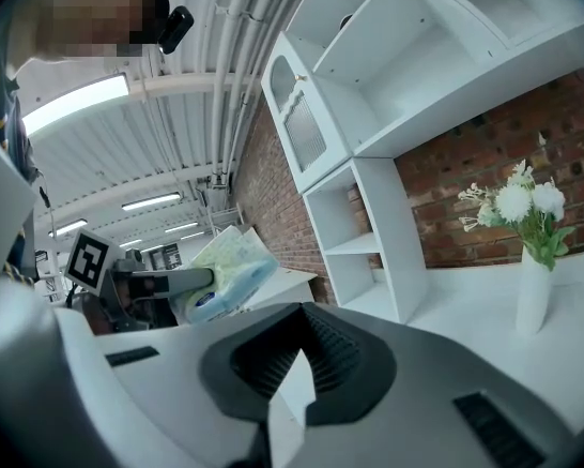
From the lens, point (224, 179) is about 116.0 inches away.
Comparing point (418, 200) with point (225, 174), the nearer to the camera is point (418, 200).
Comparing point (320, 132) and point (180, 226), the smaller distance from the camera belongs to point (320, 132).
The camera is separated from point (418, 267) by 17.6 inches.
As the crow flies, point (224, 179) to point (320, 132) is 117.0 inches.
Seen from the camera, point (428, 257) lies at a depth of 20.8 inches.
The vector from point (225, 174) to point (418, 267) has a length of 119.8 inches.
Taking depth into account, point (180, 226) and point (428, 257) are 204.6 inches apart.
